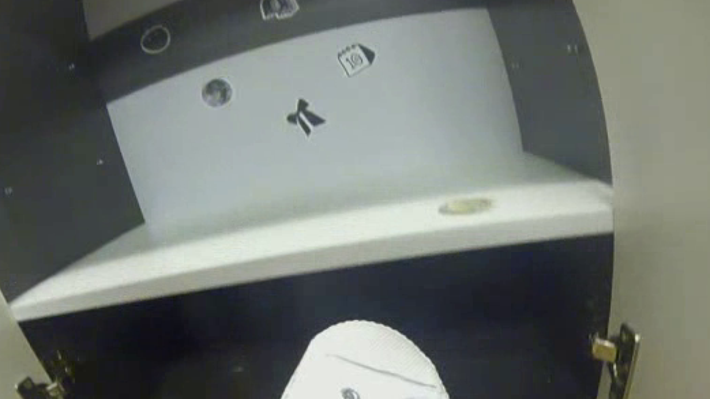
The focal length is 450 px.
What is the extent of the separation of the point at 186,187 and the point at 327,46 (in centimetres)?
25.8

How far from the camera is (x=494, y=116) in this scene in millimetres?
470

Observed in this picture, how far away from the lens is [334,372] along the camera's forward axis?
0.150 metres

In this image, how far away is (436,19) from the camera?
448 mm

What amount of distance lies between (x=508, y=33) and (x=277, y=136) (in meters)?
0.286

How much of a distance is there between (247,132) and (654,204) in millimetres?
430

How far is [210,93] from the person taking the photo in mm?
491

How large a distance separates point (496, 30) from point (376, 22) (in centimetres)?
12.9

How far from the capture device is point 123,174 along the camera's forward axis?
51.2cm

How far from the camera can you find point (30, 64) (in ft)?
1.228

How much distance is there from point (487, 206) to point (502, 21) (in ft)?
0.895

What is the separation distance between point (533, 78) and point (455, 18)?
139 millimetres

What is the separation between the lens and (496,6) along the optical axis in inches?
15.68

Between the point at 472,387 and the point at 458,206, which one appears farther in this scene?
the point at 472,387

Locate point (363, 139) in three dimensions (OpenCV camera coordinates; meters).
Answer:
(0.010, -0.078, 0.489)

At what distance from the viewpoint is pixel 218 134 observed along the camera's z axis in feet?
1.650

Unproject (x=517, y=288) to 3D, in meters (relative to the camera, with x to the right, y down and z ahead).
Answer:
(0.183, 0.103, 0.455)

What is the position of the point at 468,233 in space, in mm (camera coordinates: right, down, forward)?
(61, 19, 230)

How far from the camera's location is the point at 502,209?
0.814 feet

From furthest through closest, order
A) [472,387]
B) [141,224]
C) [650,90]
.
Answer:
1. [141,224]
2. [472,387]
3. [650,90]

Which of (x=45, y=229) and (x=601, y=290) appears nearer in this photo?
(x=601, y=290)

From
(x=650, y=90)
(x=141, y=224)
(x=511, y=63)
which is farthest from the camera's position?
(x=141, y=224)
